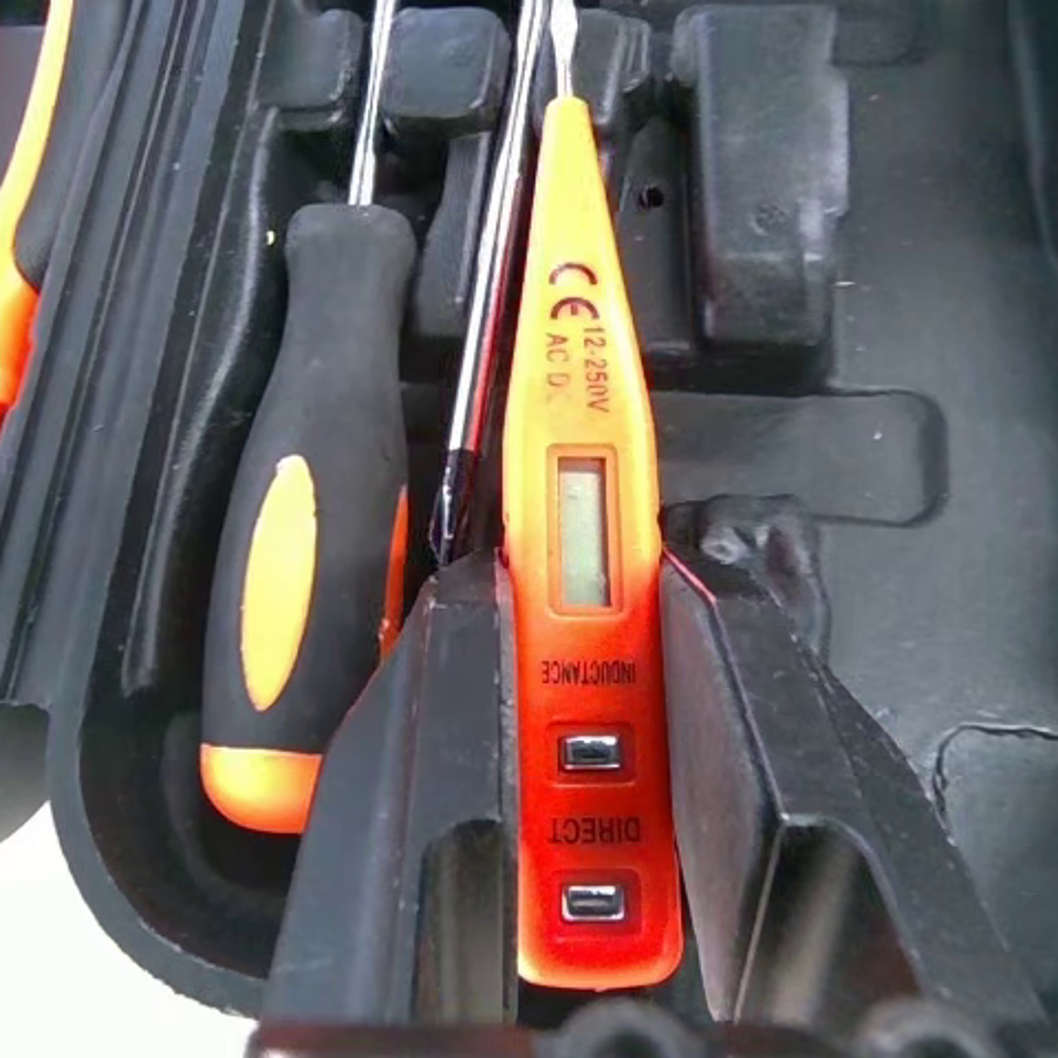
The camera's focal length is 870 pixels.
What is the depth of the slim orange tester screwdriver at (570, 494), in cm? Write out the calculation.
Real size ≈ 1.7 cm
Endpoints: (503, 497), (657, 492)
Apparent size = √((657 - 503)² + (497 - 492)²) = 154 px
Distance from the camera = focal length × real size / apparent size = 870 × 1.7 / 154 = 9.6 cm
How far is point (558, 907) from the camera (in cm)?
8.6
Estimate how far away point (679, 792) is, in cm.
8.2
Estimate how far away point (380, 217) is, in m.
0.123
